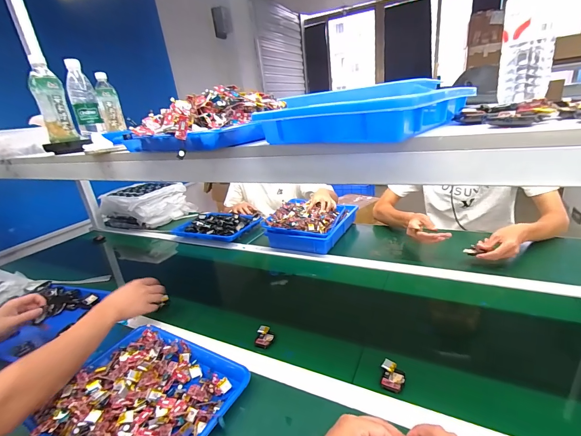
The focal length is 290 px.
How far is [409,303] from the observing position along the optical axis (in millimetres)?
1246

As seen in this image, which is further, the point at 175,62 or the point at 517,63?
the point at 175,62

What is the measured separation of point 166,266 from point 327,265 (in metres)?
1.096

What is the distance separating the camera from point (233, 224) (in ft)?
3.789

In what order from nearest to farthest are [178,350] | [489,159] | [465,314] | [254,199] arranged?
[489,159], [178,350], [465,314], [254,199]

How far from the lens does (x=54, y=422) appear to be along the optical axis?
0.464 meters

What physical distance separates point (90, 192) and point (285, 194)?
86.0 centimetres

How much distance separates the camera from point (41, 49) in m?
1.120

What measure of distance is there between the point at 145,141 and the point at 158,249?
983 millimetres

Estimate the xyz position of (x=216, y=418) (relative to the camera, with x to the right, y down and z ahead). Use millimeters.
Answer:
(-114, 308, 450)

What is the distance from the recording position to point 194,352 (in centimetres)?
59.2

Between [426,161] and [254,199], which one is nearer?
[426,161]

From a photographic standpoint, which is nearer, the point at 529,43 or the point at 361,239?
the point at 529,43

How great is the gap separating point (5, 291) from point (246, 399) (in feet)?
2.693

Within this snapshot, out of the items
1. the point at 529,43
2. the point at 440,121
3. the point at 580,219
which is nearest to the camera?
the point at 440,121

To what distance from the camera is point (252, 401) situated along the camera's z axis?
1.613ft

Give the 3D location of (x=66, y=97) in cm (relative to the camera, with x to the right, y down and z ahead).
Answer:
(-53.8, -29.0, 71.7)

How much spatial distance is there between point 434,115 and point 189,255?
1870 mm

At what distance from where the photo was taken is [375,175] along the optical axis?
0.360 m

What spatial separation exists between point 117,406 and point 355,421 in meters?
0.385

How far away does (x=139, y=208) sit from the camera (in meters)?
1.265

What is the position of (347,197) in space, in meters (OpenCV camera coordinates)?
(0.549, -0.200, 2.839)

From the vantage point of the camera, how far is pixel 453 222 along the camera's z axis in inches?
42.40
